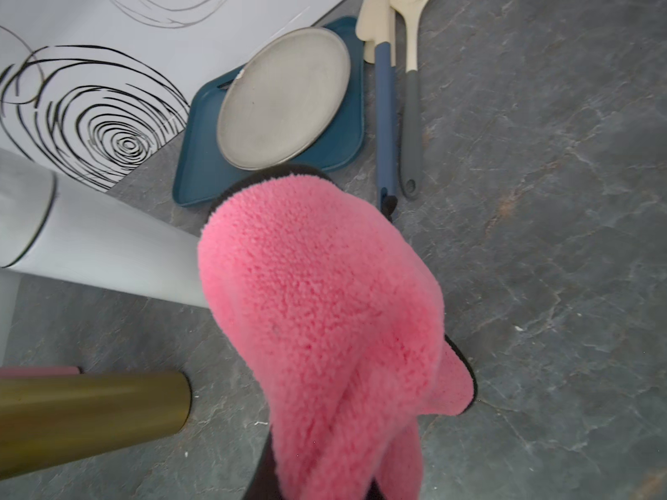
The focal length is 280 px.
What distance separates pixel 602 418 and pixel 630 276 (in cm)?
9.0

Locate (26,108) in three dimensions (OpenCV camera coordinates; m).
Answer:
(-0.503, -0.217, 0.418)

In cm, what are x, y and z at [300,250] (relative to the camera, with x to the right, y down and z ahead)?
(-0.9, 0.0, 7.5)

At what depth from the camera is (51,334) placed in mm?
464

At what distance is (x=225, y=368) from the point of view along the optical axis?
30.5cm

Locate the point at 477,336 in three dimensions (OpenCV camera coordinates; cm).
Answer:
(11.1, 6.3, 22.7)

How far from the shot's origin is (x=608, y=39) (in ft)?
0.839

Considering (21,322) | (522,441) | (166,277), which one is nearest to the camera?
(522,441)

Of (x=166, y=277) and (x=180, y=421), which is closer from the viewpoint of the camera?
(x=166, y=277)

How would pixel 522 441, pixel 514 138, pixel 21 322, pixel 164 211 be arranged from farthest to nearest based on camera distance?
pixel 21 322 → pixel 164 211 → pixel 514 138 → pixel 522 441

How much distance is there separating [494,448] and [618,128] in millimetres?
245

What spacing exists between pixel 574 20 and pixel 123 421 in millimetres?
537

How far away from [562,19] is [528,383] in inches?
12.06

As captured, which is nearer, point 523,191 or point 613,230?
point 613,230

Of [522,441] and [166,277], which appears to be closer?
[522,441]

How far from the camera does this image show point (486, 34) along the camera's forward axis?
0.990 feet

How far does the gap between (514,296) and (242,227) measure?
0.738 feet

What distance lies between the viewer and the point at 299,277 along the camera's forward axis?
0.073 metres

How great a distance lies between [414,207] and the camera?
0.907ft

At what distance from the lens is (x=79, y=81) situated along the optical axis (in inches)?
16.25

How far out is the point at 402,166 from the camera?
11.12 inches

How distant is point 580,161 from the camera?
9.30 inches

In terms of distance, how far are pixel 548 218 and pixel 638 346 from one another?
9.3 centimetres
